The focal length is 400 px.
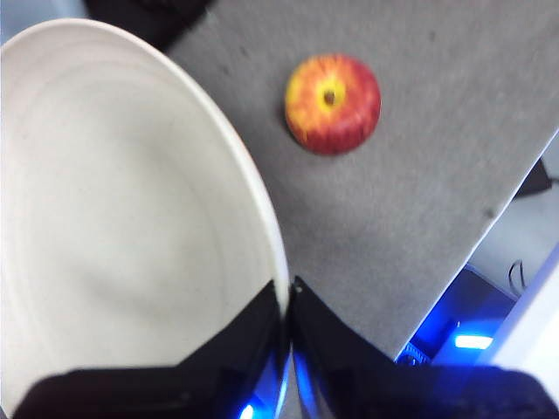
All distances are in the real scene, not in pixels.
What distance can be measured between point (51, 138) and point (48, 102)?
17 mm

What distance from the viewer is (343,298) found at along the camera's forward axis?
30.7cm

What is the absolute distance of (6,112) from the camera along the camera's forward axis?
6.98 inches

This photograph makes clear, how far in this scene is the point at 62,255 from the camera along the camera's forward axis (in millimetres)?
195

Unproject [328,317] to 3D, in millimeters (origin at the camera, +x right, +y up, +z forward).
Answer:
(11, -27, 101)

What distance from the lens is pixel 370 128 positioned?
318mm

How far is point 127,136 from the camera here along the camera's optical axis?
16.6 cm

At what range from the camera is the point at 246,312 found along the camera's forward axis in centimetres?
10.4

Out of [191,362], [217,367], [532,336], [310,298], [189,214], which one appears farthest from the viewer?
[532,336]

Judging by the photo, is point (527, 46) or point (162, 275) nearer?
point (162, 275)

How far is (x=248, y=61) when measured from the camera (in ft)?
1.191

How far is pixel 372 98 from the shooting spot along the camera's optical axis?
307mm

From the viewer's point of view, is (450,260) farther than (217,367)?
Yes

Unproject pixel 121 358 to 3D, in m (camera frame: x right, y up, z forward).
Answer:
(-0.076, -0.069, 0.184)

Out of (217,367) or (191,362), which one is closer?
(217,367)

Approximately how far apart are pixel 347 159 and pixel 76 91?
0.218m

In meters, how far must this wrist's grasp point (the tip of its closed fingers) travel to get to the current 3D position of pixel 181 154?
0.066

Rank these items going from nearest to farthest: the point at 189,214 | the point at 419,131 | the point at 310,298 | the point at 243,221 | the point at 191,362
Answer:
1. the point at 191,362
2. the point at 310,298
3. the point at 243,221
4. the point at 189,214
5. the point at 419,131

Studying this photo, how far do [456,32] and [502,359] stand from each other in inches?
10.63

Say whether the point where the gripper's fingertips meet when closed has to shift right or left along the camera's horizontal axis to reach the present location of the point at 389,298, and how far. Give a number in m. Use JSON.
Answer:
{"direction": "right", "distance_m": 0.079}

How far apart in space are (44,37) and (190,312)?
0.121 m

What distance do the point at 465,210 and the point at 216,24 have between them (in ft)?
0.913

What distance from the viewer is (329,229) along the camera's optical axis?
1.050 ft

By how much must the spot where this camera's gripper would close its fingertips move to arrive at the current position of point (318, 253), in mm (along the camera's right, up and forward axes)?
(26, -8, 184)

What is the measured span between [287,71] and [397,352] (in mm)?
251

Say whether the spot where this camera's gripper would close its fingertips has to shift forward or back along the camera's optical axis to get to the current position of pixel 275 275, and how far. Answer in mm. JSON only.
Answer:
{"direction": "back", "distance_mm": 19}

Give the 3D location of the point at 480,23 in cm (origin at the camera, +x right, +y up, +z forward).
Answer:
(17.1, 16.5, 35.0)
